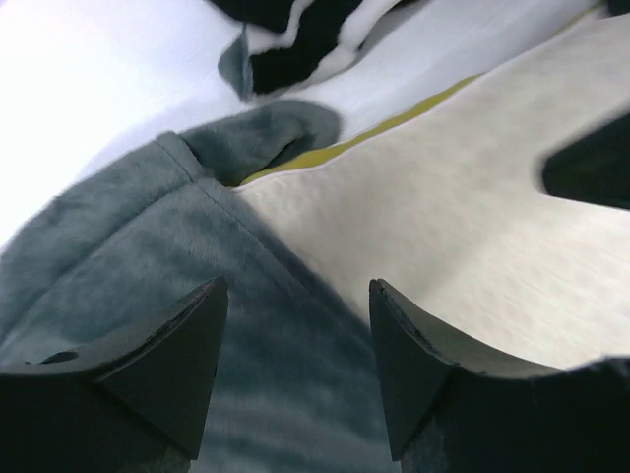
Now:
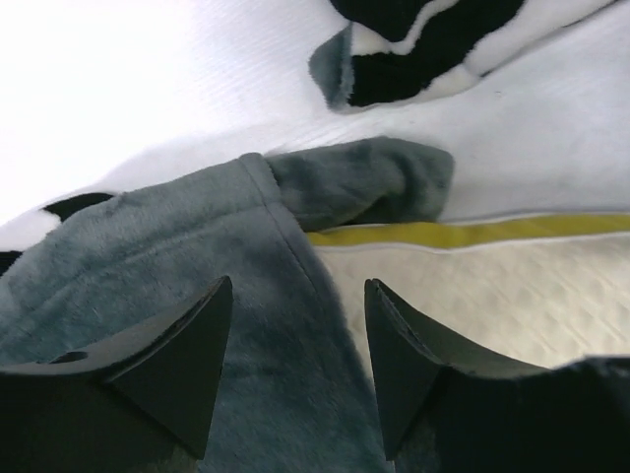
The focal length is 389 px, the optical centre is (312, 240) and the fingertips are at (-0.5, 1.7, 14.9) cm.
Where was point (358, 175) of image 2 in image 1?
[265, 142]
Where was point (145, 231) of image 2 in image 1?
[97, 228]
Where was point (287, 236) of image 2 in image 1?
[220, 202]
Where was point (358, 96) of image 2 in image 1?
[261, 86]
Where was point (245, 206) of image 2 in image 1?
[176, 186]
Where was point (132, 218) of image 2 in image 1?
[79, 220]
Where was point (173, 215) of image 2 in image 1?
[117, 209]
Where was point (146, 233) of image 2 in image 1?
[99, 229]
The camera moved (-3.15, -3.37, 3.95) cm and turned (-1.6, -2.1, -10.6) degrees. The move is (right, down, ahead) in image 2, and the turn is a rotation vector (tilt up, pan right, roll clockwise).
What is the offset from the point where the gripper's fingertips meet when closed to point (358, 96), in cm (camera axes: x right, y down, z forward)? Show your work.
In image 1: (261, 86)
Lens distortion: small
Without the rotation = (261, 86) rotated by (1.6, 2.1, 10.6) degrees = (305, 68)
Disparity in x = 305 - 358 = -53 px
Pixels from centre = 305 - 312 = -7 px
Depth = (focal length × move right - pixels from centre × move ahead) / disparity = (389 × (-3.15) - (-7) × 3.95) / (-53) = (-1225.35 - (-27.65)) / (-53) = -1197.7 / (-53) = 22.6 cm
Right of the camera = (x - centre x) × depth / focal length = (358 - 312) × 22.6 / 389 = 2.7 cm
Down from the camera = (y - centre y) × depth / focal length = (96 - 240) × 22.6 / 389 = -8.4 cm
Offset = (right, down, depth) - fingertips = (2.7, -8.4, 22.6) - (-0.5, 1.7, 14.9) = (3.2, -10.1, 7.7) cm
Between the fingers? no
